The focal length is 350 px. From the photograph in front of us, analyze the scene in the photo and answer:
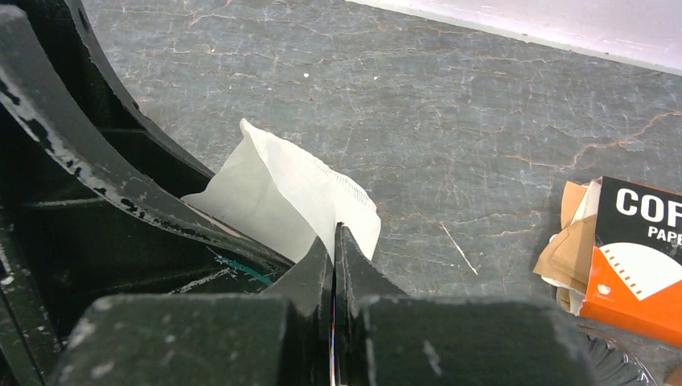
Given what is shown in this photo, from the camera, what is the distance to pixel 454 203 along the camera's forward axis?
1.338 ft

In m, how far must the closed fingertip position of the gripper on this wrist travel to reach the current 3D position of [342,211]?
0.01

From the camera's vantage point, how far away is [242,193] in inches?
5.67

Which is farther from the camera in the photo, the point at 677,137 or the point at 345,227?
the point at 677,137

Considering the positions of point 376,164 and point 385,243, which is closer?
point 385,243

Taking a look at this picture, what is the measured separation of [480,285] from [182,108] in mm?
452

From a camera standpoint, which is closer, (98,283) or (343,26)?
(98,283)

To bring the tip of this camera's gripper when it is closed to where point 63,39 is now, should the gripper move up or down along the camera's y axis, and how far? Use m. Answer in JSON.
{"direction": "up", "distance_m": 0.062}

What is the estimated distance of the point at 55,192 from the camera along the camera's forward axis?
0.08m

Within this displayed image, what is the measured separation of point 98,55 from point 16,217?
63 mm

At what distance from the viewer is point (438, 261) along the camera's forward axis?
1.270 ft

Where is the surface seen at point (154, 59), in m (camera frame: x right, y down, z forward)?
(-0.286, -0.207, 0.533)

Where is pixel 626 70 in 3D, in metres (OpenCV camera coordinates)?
(0.370, -0.160, 0.444)

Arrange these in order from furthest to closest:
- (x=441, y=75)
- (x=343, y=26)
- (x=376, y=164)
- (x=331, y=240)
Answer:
(x=343, y=26) > (x=441, y=75) > (x=376, y=164) > (x=331, y=240)

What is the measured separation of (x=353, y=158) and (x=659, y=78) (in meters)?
0.40

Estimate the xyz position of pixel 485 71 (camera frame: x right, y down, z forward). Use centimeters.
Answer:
(19.6, -16.5, 46.5)

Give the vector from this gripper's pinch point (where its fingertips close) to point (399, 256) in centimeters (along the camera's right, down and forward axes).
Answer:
(6.9, 5.3, 24.4)

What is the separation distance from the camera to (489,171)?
41.7 centimetres

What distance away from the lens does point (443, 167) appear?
42.4 centimetres

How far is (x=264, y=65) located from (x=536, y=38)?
0.38 meters

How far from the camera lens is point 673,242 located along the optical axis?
0.32m

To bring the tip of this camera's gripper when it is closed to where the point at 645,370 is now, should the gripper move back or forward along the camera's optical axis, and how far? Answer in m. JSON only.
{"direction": "forward", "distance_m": 0.121}

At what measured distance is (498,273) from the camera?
0.38 m

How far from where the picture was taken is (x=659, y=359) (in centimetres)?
33.4

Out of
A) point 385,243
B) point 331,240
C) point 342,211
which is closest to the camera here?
point 331,240

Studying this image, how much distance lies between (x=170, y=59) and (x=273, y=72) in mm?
170

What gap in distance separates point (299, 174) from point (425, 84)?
38.2 centimetres
